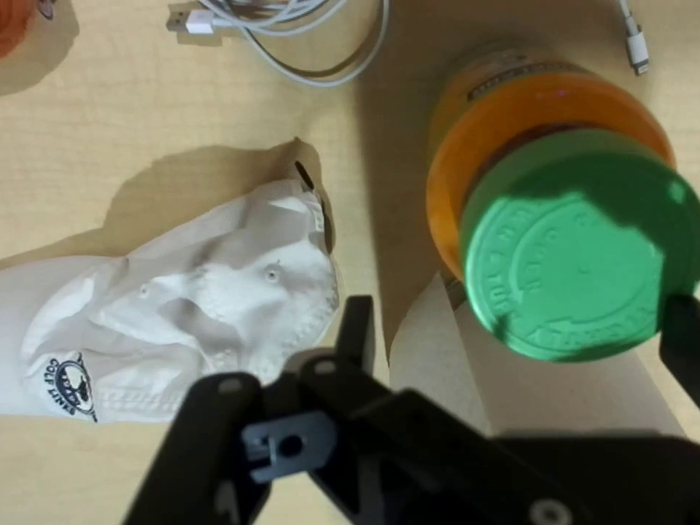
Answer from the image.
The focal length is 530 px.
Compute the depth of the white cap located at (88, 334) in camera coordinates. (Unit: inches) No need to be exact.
Estimated at 13 inches.
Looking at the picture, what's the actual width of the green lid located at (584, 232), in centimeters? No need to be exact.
The green lid located at (584, 232): about 7 centimeters.
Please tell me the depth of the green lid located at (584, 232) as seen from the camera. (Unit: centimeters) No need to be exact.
15 centimeters or so.
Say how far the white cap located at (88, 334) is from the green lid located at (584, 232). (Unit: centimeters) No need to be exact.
Somewhere around 31 centimeters.
